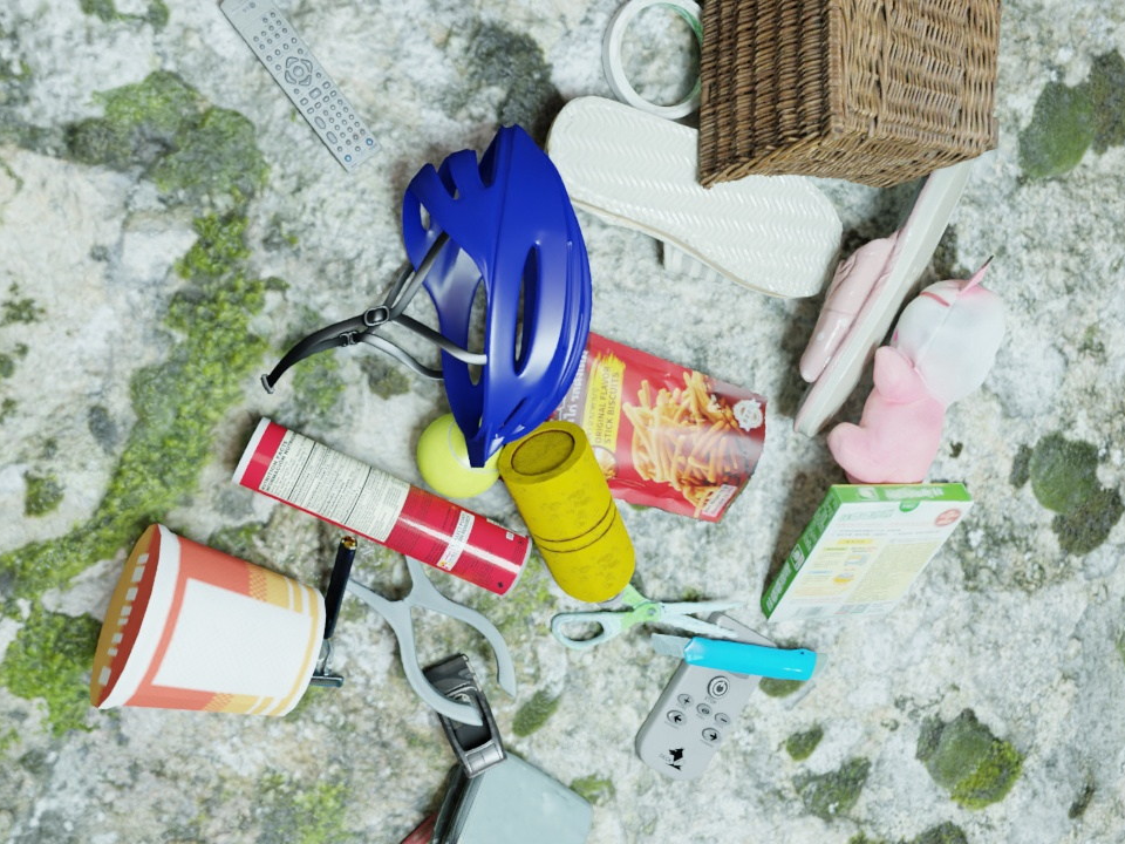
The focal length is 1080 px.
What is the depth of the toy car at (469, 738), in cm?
85.8
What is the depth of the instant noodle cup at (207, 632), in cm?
75.2
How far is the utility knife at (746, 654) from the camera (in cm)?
94.8
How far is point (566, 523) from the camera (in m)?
0.801
